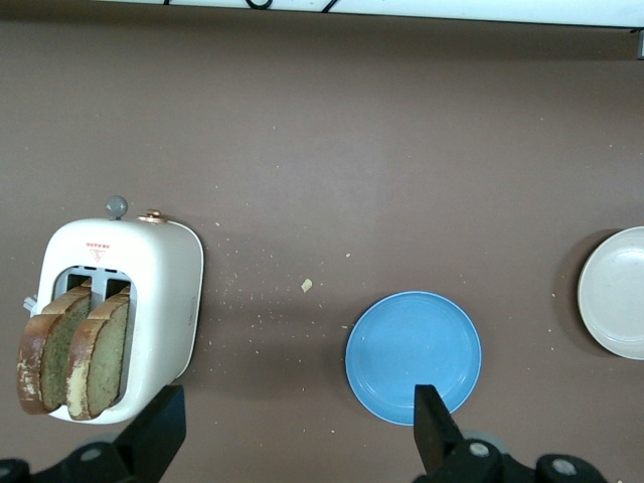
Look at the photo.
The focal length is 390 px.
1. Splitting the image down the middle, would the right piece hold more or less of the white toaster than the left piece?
less
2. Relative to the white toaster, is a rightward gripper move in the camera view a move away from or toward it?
away from
